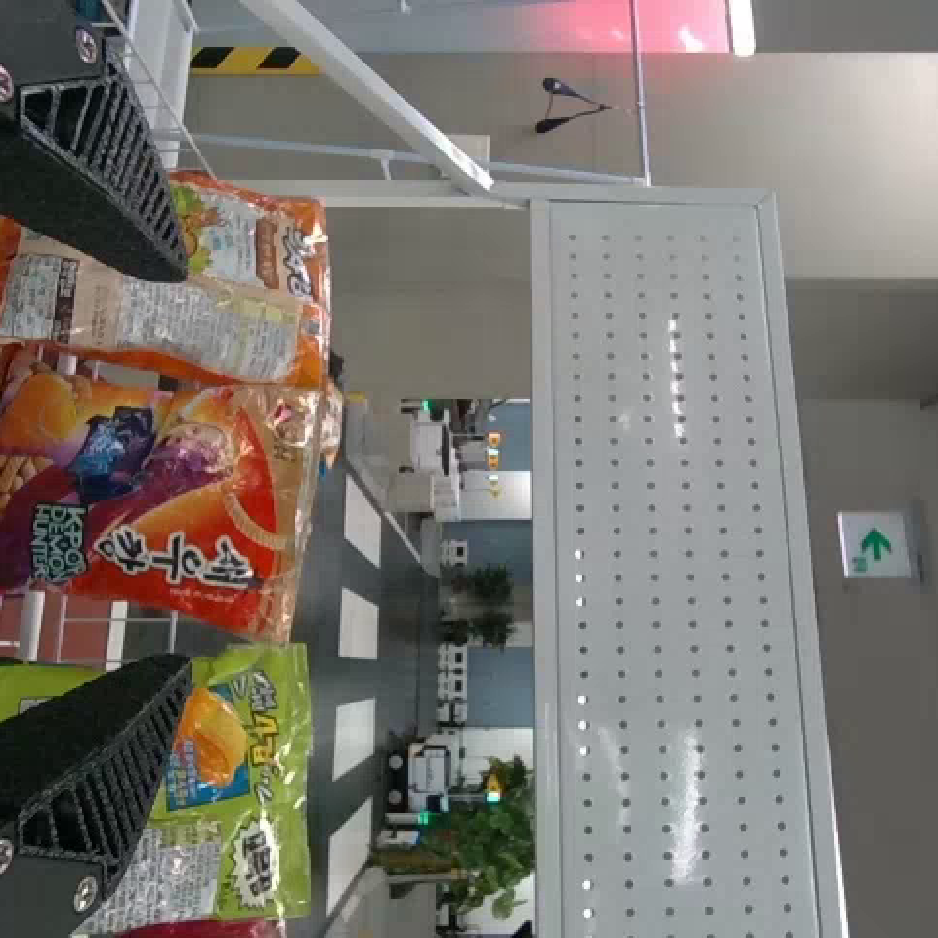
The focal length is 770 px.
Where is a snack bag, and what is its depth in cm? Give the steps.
Pixel: (167, 499)
Endpoints: (125, 598), (154, 389)
Span in the image = √((154 − 125)² + (598 − 389)²) = 211 px
Actual span ≈ 13.2 cm
Distance = focal length × actual span ÷ span in the image = 770 × 13.2 ÷ 211 = 48.2 cm
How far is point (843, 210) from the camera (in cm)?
178.9
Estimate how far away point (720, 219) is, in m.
0.602
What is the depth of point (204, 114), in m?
1.955
